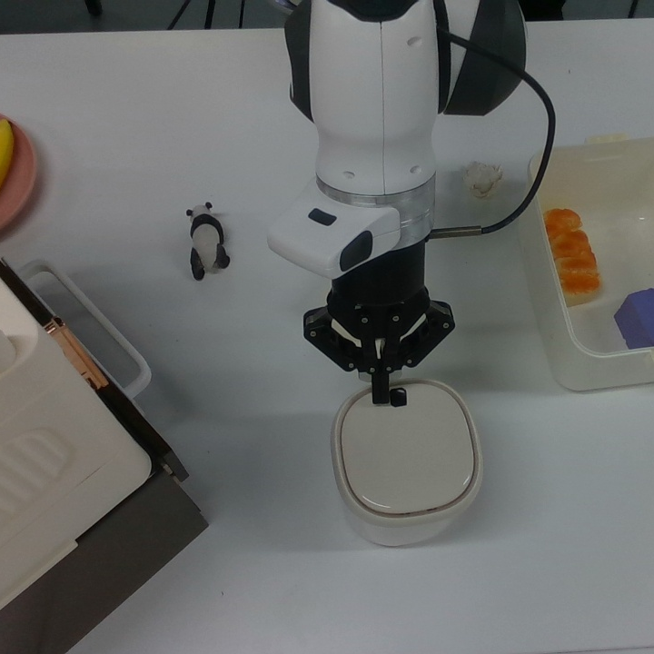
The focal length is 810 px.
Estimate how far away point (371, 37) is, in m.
0.49
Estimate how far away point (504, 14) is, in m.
0.58
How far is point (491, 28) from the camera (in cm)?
58.5
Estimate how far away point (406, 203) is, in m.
0.56
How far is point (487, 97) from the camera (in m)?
0.61
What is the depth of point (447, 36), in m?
0.58
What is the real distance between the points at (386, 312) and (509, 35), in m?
0.23
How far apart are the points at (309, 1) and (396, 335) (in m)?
0.26
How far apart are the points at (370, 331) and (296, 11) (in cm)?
25.0
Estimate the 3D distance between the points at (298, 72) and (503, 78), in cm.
15.2
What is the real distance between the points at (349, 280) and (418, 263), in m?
0.05
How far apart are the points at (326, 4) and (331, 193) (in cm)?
12.5
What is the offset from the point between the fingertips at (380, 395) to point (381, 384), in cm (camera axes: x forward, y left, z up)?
-1.4, -0.1, 1.1
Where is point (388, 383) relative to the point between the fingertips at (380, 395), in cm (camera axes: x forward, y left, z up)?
-2.4, -0.7, 1.2
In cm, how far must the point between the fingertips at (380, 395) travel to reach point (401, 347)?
5.7
